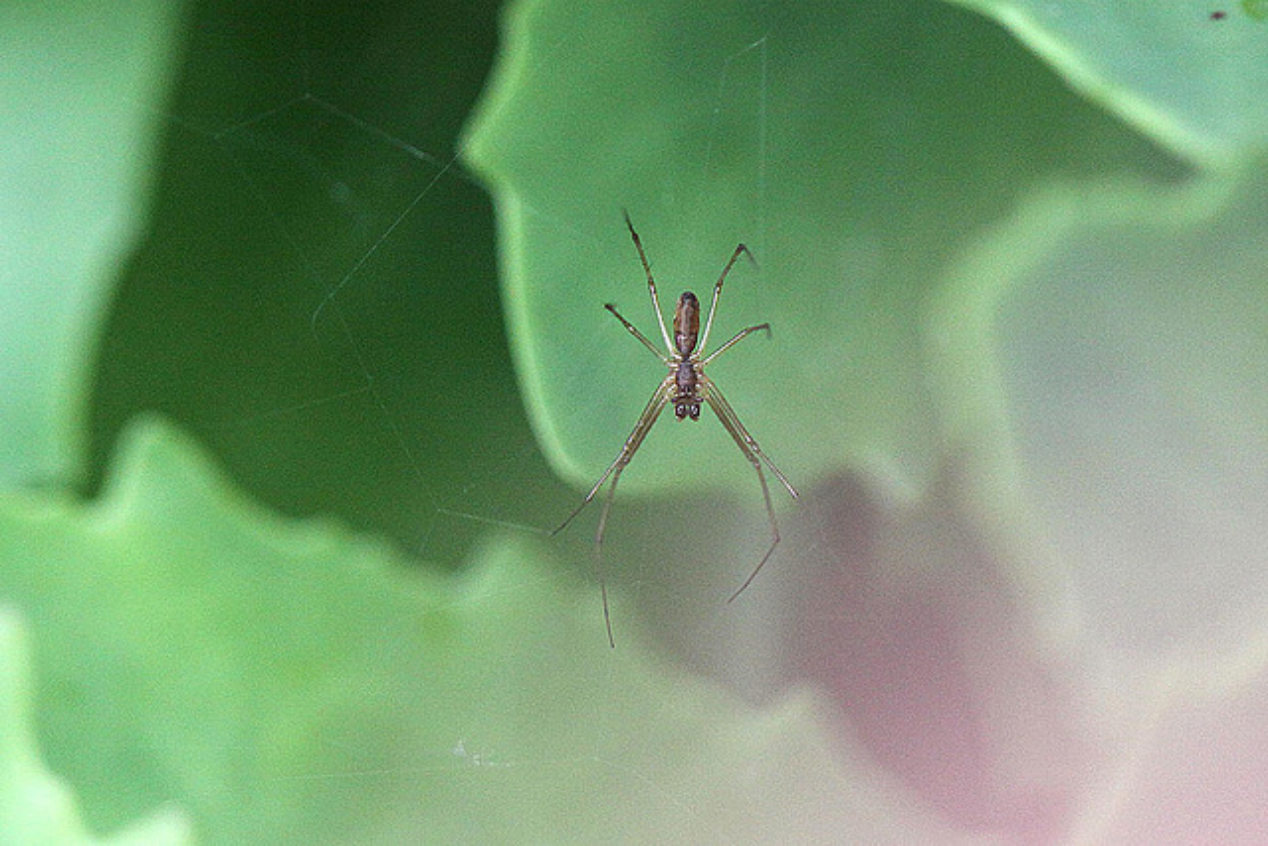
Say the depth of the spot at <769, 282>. I'd estimate 10.4cm.
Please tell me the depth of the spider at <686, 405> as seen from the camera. Approximately 9.6cm.
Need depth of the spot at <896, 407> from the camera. That's 10.7cm.
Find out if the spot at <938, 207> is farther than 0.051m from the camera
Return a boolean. True
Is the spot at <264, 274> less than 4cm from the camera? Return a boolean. False
